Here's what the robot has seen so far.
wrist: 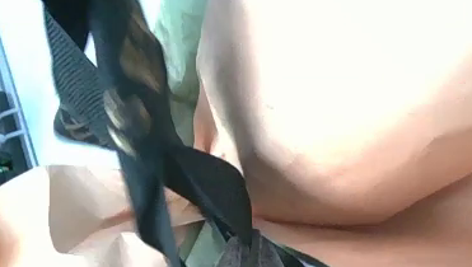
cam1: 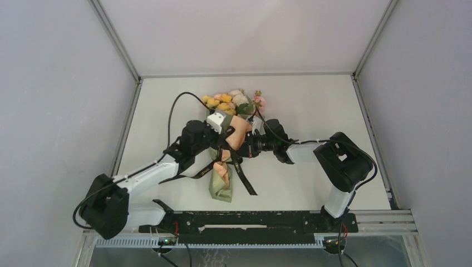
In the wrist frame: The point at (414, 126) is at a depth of 4.8 inches.
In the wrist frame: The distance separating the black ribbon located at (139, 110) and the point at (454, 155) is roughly 3.0 inches.
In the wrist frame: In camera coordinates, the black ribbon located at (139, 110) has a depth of 5.5 inches.
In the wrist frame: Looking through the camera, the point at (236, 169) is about 6.0 inches away.
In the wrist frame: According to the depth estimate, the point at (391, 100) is 4.8 inches from the camera.
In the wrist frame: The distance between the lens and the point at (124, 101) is 5.4 inches.
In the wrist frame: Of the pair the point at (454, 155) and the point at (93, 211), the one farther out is the point at (93, 211).
